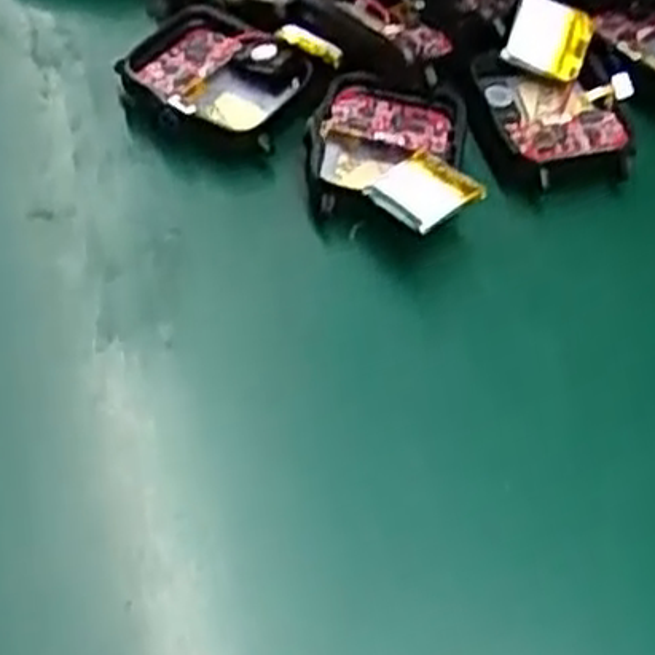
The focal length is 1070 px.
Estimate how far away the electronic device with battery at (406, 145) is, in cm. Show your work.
Edges: (307, 190), (485, 190)
Real size ≈ 4.3 cm
Size in pixels = 485 - 307 = 178 px
Depth = focal length × real size / size in pixels = 1070 × 4.3 / 178 = 25.8 cm
